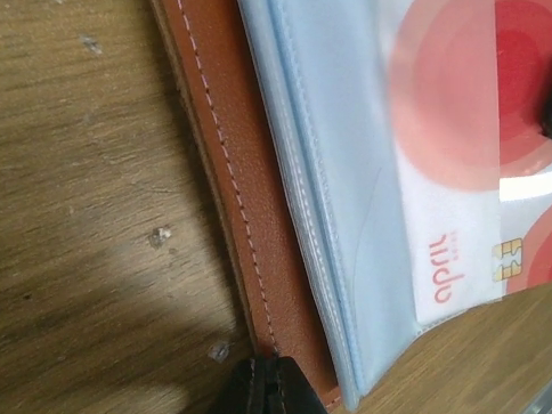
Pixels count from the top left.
depth reading for the point at [437, 194] ... 4.0 inches.
depth at the point at [225, 32] ... 3.0 inches.
point-to-point distance the point at [437, 194]–the point at [357, 94] ... 1.3 inches.
depth of the point at [538, 326] ... 7.1 inches.
the point at [225, 32] ↔ the point at [325, 76] distance ... 0.8 inches.
the point at [221, 164] distance from the point at [538, 326] ... 6.5 inches.
